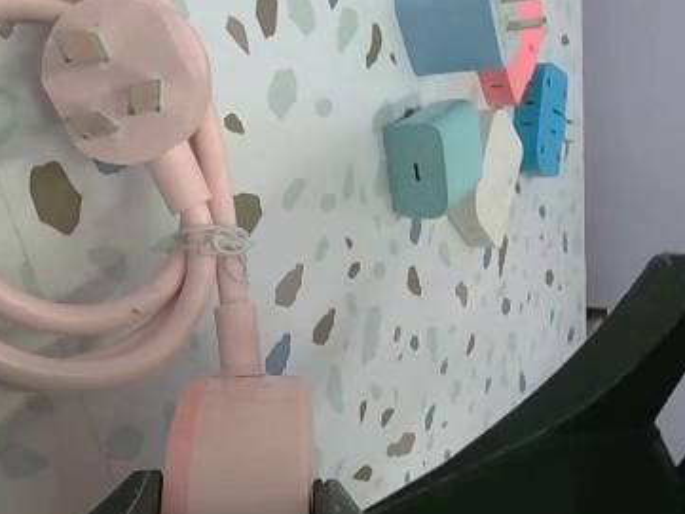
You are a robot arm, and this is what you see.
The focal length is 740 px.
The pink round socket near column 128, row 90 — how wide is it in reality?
36 mm
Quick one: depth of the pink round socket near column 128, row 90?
164 mm
